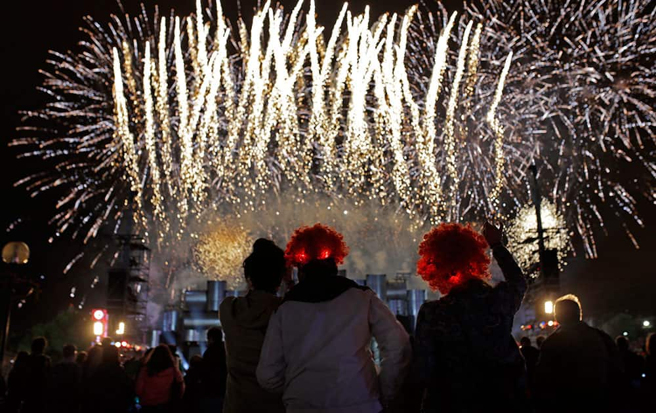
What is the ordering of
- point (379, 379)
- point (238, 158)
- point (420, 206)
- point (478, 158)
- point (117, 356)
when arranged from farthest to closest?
point (420, 206)
point (238, 158)
point (478, 158)
point (117, 356)
point (379, 379)

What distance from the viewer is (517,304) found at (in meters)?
3.63

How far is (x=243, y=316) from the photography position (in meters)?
3.74

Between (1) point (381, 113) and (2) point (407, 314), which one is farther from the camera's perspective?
(2) point (407, 314)

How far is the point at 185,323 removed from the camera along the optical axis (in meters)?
30.8

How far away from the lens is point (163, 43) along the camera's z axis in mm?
18391

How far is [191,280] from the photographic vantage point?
39062 millimetres

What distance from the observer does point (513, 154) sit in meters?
18.9

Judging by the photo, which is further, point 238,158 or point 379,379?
point 238,158

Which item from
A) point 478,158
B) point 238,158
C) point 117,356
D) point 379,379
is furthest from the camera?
point 238,158

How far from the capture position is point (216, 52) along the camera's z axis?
1867 cm

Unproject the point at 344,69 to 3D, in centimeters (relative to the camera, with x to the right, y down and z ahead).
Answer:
(48, -411, 1880)

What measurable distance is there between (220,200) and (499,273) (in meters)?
14.4

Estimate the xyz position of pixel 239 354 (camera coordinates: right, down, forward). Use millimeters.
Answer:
(-528, 889, 3746)

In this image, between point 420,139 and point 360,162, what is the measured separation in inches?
165

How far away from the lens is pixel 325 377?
3219 mm

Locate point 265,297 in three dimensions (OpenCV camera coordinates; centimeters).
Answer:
(-38, 55, 376)

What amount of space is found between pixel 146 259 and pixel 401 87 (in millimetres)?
25478

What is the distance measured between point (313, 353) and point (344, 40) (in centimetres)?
1578

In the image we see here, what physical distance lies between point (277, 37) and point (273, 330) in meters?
15.9

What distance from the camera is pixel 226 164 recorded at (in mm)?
23828

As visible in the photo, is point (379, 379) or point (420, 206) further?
point (420, 206)

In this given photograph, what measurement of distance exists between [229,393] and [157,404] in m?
2.65
